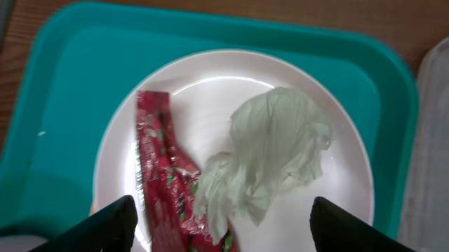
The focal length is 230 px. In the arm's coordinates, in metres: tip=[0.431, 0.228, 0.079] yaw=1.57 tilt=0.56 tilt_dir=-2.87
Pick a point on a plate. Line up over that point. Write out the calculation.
Plate: at (214, 79)
Going straight down, the gripper lands at: (240, 182)
Gap right in the image ≈ -0.019 m
Gap up in the image ≈ 0.078 m
Image right, in the arm's axes = (cos(yaw), sin(yaw)) = (cos(1.57), sin(1.57)) = (0.001, 1.000)
Image up, in the arm's axes = (-sin(yaw), cos(yaw)) = (-1.000, 0.001)
Move = gap right × image right + gap up × image up = -0.019 × (0.001, 1.000) + 0.078 × (-1.000, 0.001) = (-0.078, -0.019) m
Target = tip + move = (0.431, 0.228) + (-0.078, -0.019) = (0.353, 0.209) m
Distance to move = √((-0.078)² + (-0.019)²) = 0.080 m
Lined up before moving (within 0.02 m)? 0.080 ≥ 0.02, so no
